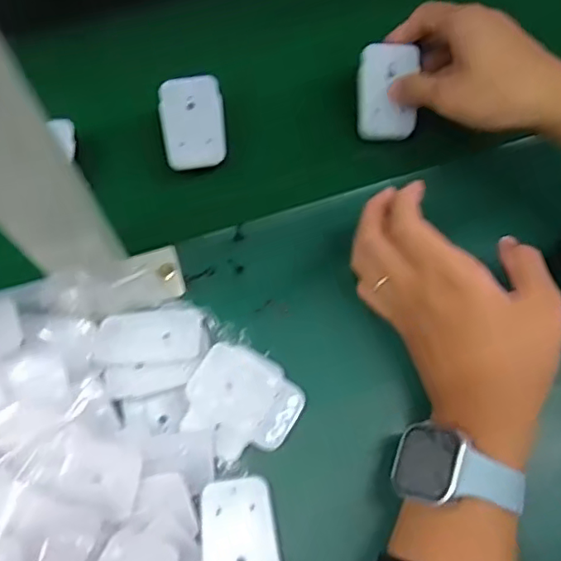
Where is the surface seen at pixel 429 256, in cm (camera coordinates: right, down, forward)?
(8.6, -1.4, 34.4)

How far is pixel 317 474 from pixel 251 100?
1.751ft

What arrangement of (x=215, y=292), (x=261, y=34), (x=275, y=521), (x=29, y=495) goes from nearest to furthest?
(x=29, y=495) → (x=275, y=521) → (x=215, y=292) → (x=261, y=34)

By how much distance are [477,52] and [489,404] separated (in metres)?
0.227

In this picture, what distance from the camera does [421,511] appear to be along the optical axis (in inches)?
12.86

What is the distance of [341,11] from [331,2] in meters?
0.016

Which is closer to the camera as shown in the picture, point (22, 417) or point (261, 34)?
point (22, 417)

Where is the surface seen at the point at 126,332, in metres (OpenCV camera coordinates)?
(-0.102, 0.034, 0.392)

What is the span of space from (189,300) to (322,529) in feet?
0.553

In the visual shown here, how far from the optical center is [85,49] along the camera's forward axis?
0.742m

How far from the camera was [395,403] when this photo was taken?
37.2cm

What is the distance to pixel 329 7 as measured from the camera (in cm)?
68.4

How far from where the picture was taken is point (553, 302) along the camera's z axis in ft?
1.111

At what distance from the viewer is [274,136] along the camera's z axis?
2.491 ft

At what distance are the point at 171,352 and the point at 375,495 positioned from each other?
0.506 ft

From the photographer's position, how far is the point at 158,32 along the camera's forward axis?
0.747 meters

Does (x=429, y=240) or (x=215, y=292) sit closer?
(x=429, y=240)

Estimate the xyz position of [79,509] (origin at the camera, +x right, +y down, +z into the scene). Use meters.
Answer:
(-0.111, 0.126, 0.328)

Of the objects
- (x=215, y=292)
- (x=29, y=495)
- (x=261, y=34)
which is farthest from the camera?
(x=261, y=34)

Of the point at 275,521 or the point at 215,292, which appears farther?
the point at 215,292

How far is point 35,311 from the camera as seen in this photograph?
37.0 centimetres

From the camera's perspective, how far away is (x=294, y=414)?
377 millimetres

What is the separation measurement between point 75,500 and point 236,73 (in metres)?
0.577
